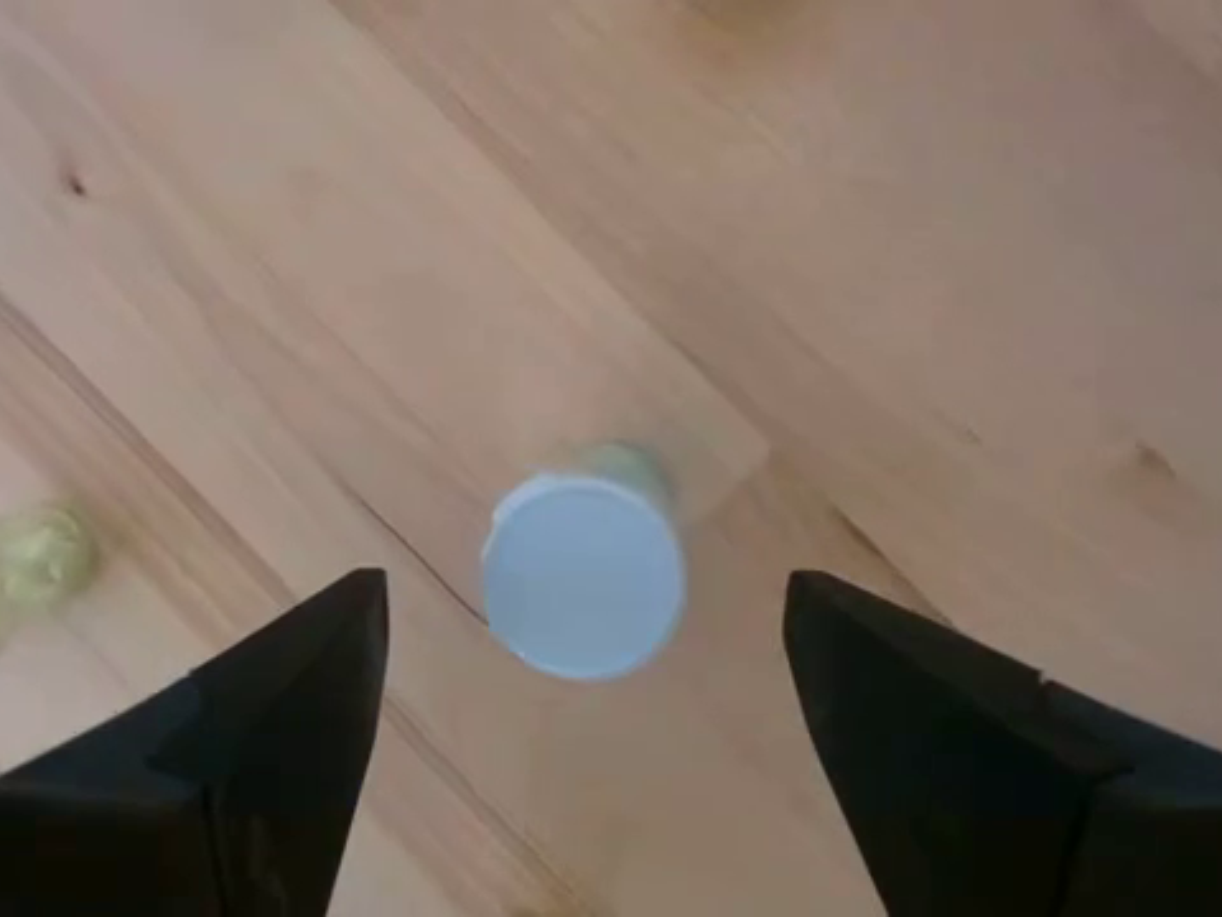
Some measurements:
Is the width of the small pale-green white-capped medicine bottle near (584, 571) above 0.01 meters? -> yes
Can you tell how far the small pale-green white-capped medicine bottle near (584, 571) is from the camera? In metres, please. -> 0.106 meters
